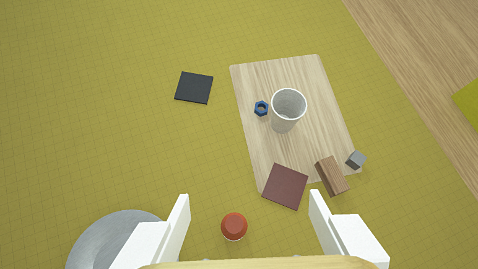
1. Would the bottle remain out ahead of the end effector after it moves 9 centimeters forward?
yes
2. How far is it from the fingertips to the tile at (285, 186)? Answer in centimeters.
about 40.5 centimeters
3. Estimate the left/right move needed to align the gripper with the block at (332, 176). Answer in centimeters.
right 18.1 centimeters
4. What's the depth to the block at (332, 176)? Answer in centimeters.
about 56.5 centimeters
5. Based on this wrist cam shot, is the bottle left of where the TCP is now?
yes
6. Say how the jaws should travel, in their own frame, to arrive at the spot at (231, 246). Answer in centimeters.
left 3.6 centimeters / down 26.0 centimeters / forward 28.4 centimeters
